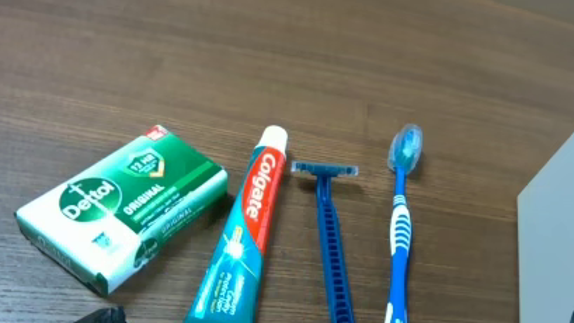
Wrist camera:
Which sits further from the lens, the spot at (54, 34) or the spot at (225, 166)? The spot at (54, 34)
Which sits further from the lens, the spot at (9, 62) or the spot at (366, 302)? The spot at (9, 62)
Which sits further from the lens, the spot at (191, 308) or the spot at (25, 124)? The spot at (25, 124)
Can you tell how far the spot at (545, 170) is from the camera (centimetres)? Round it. 29 cm
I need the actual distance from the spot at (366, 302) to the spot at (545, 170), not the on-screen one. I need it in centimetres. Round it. 15 cm
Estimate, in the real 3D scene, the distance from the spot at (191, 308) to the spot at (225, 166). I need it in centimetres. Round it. 10 cm
